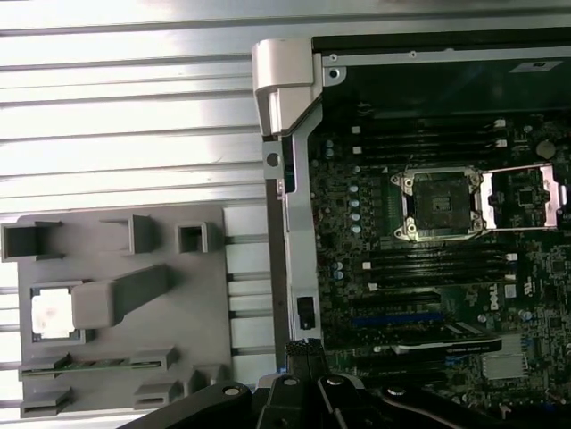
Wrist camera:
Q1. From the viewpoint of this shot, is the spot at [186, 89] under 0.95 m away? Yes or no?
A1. Yes

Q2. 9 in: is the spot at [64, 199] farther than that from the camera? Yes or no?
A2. Yes

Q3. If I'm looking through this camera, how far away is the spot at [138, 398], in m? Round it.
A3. It's about 0.35 m away.

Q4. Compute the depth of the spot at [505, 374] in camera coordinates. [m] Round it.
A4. About 0.36 m.

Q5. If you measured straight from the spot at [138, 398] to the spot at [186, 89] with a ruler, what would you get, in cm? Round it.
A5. Looks like 32 cm.

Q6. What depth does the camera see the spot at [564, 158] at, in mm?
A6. About 371 mm from the camera.

